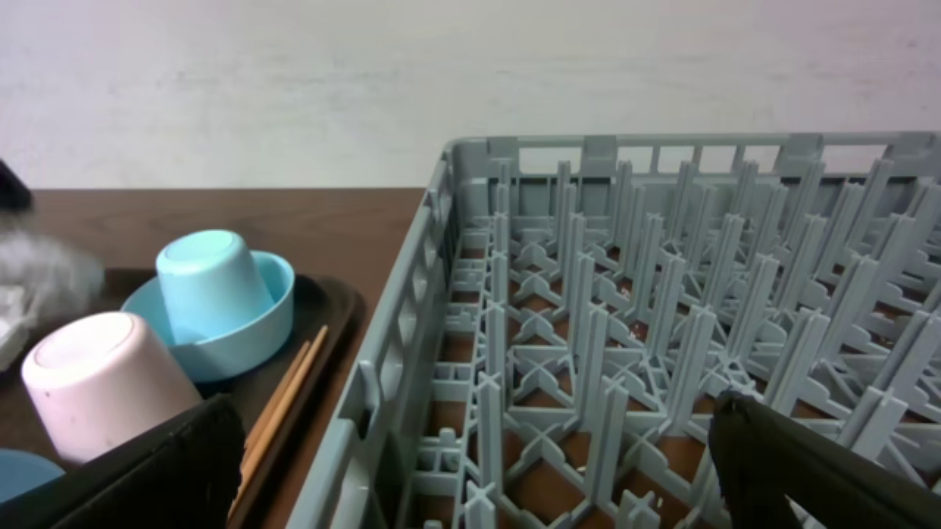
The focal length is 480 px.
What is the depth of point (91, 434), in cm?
24.0
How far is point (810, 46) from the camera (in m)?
0.476
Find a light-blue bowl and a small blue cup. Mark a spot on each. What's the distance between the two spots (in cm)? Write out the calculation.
Light-blue bowl: at (213, 359), depth: about 32.2 cm
Small blue cup: at (216, 296), depth: about 31.0 cm
Offset across the image: about 4.5 cm
Depth offset = 32.2 - 31.0 = 1.2 cm
Straight-line distance = sqrt(offset across the image^2 + depth offset^2) = sqrt(4.5^2 + 1.2^2) = 4.7 cm
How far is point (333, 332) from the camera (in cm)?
36.2
